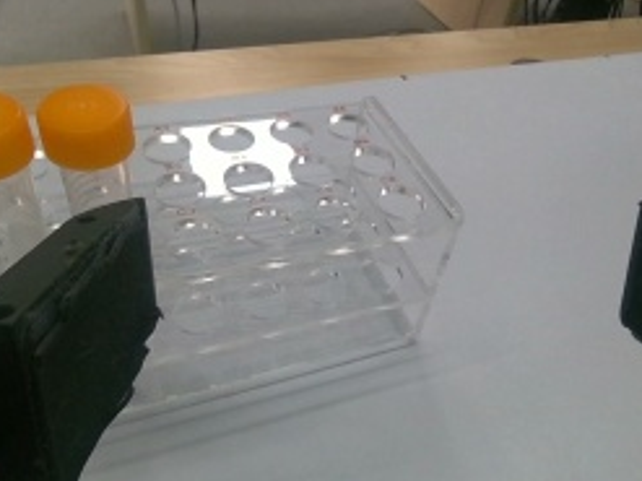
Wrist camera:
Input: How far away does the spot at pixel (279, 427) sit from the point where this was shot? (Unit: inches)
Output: approximately 8.2in
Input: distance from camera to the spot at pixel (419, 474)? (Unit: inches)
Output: approximately 8.0in
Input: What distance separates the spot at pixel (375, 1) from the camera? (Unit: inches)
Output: approximately 87.6in
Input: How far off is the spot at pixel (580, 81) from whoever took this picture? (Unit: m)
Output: approximately 0.432m
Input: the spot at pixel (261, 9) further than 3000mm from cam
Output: no
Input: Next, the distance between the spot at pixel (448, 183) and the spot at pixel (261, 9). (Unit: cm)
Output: approximately 195.9cm
